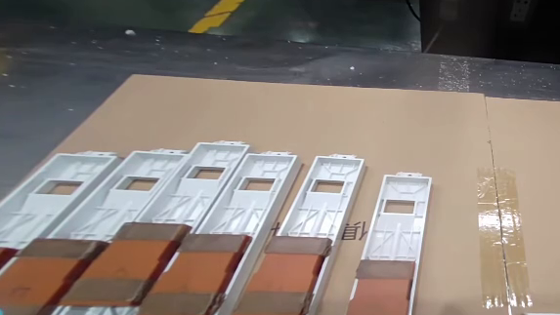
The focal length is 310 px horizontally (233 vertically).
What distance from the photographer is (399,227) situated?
292 mm

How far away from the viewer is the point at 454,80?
0.436m

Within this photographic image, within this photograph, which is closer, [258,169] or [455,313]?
[455,313]

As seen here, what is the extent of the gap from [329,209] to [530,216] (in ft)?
0.672

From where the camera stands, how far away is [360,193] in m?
0.344

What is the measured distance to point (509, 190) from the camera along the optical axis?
27.5cm

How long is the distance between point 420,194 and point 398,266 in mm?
102

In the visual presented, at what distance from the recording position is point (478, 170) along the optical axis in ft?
1.004

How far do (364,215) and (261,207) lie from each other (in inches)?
3.77

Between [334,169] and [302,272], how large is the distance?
0.476 ft

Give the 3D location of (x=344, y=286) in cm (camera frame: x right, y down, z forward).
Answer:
(4.2, 14.8, 28.3)

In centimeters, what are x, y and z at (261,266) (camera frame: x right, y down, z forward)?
(-1.7, 11.5, 29.6)

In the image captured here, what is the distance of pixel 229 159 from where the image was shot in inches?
16.73

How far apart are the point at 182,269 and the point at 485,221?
9.84 inches

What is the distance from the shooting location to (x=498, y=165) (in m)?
0.301

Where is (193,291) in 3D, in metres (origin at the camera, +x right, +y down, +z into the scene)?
(-0.059, 0.133, 0.300)

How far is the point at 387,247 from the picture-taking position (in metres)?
0.283

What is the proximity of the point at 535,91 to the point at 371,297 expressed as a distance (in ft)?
1.386

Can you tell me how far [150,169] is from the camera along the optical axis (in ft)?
1.461
